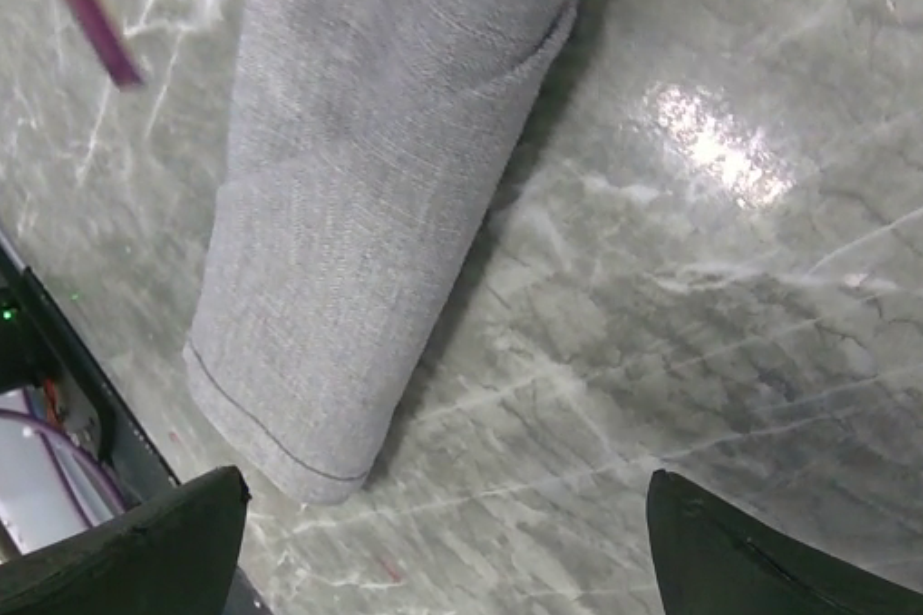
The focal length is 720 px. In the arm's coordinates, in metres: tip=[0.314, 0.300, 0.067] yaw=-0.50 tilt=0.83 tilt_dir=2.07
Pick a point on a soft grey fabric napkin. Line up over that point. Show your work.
Soft grey fabric napkin: at (387, 82)
Going straight down, the gripper lands at: (581, 407)
Gap right in the picture ≈ -0.042 m
Gap up in the picture ≈ 0.075 m
Picture right, in the arm's axes = (cos(yaw), sin(yaw)) = (cos(-0.50), sin(-0.50)) = (0.878, -0.479)
Picture up, in the arm's axes = (-sin(yaw), cos(yaw)) = (0.479, 0.878)
Move = gap right × picture right + gap up × picture up = -0.042 × (0.878, -0.479) + 0.075 × (0.479, 0.878) = (-0.001, 0.086) m
Goal = tip + move = (0.314, 0.300) + (-0.001, 0.086) = (0.313, 0.386) m
Distance to move = √((-0.001)² + 0.086²) = 0.086 m
Lined up before moving (within 0.02 m)? 0.086 ≥ 0.02, so no
